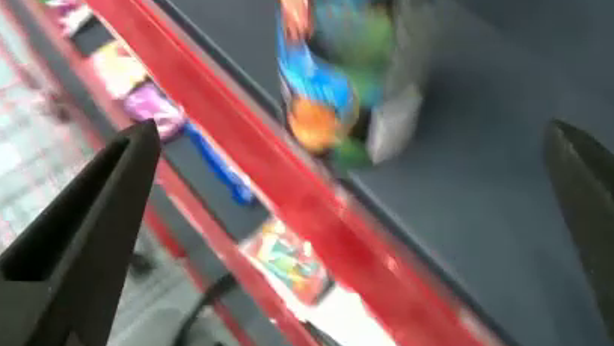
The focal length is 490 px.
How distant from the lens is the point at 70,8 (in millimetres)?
875

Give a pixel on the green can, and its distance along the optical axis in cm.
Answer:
(347, 18), 17.2 cm

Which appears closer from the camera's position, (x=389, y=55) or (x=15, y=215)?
(x=389, y=55)

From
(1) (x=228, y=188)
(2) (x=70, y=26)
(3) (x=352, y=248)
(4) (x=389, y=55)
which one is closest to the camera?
(4) (x=389, y=55)

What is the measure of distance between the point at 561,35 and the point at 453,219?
14.7 cm

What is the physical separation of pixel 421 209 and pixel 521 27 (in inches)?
5.63

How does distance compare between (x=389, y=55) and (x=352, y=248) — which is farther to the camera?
(x=352, y=248)

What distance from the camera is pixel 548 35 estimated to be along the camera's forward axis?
290mm

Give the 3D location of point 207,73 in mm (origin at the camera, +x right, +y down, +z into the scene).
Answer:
(-56, -56, 280)

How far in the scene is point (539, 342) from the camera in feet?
0.655

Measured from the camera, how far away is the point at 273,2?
304 millimetres

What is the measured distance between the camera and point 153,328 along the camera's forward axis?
1.109 m

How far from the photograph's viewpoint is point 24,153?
1.260 m

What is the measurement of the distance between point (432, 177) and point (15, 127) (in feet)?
4.391

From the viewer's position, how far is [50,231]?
0.283 ft

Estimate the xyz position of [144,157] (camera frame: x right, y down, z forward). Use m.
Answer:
(-0.036, -0.003, 0.112)

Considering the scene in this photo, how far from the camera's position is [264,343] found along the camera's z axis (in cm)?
99.0
